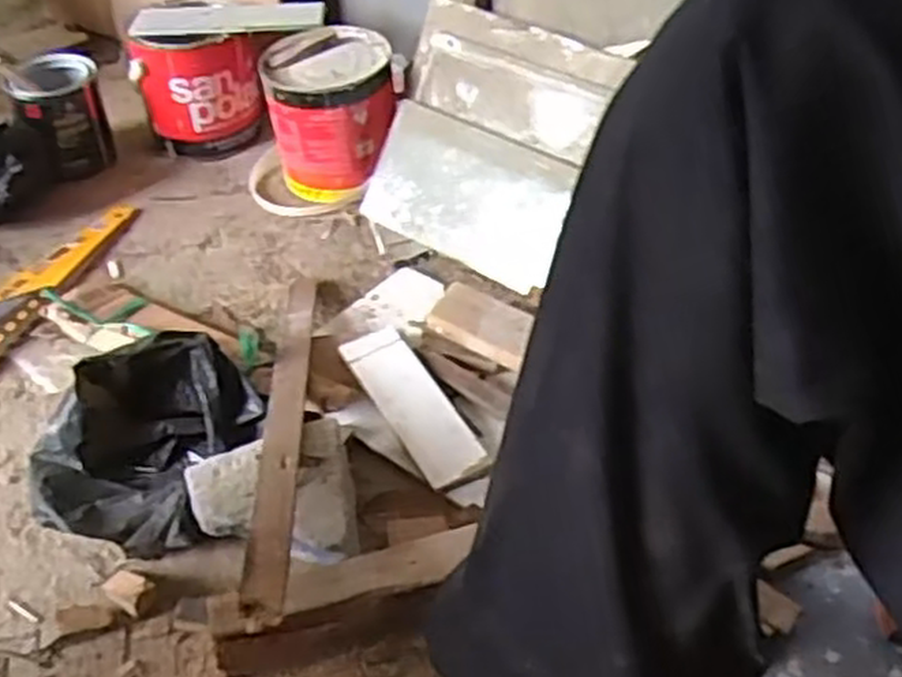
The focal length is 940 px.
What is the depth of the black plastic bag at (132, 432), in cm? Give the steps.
Endpoints: (204, 334), (100, 541)
Real size ~ 19.8 cm
Apparent size = sqrt((204 - 100)**2 + (541 - 334)**2) = 232 px
Depth = focal length * real size / apparent size = 940 * 19.8 / 232 = 80.2 cm
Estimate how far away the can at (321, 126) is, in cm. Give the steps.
Endpoints: (330, 25), (330, 204)
Real size ~ 21.8 cm
Apparent size = 204 - 25 = 179 px
Depth = focal length * real size / apparent size = 940 * 21.8 / 179 = 114.5 cm
